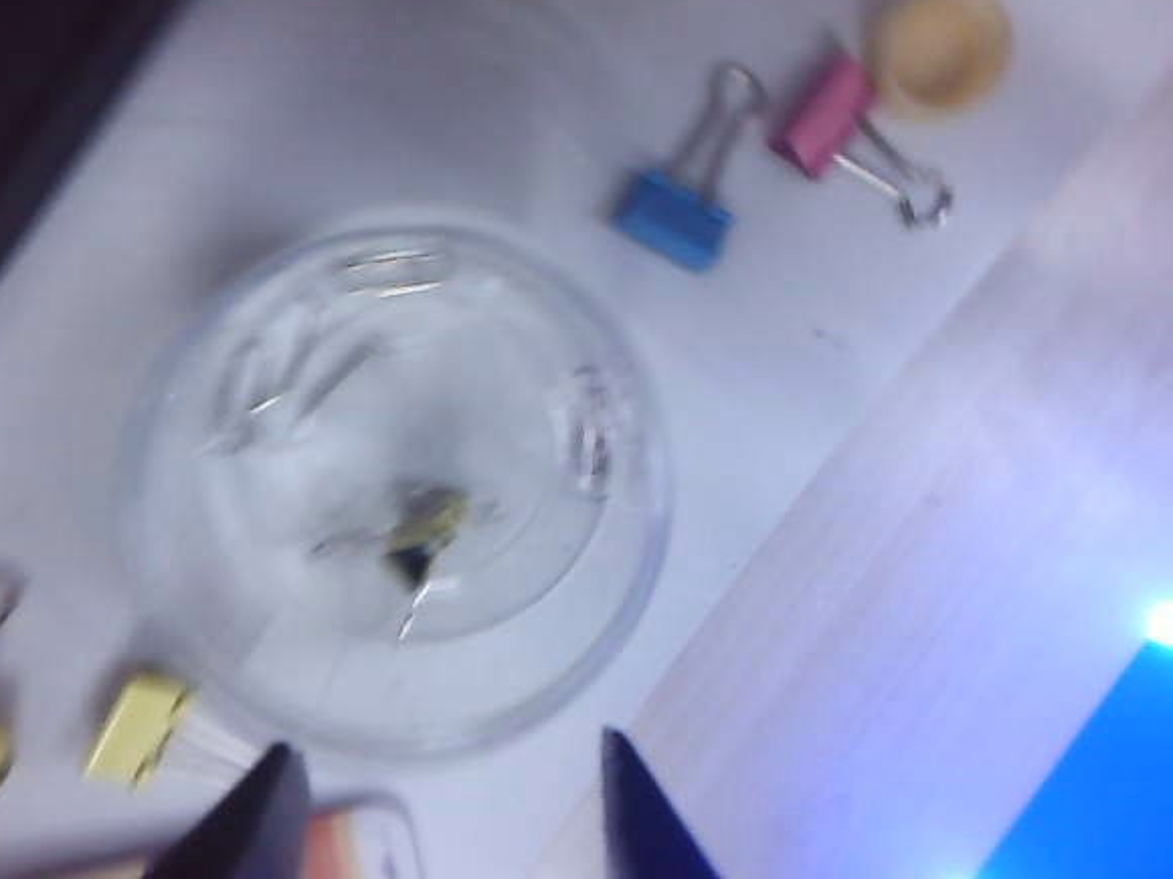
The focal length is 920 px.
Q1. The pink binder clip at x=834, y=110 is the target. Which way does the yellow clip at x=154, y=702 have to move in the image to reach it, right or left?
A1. right

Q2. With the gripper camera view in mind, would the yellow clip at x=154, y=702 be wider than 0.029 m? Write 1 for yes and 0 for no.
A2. 0

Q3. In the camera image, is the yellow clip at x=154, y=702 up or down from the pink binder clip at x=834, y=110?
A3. down

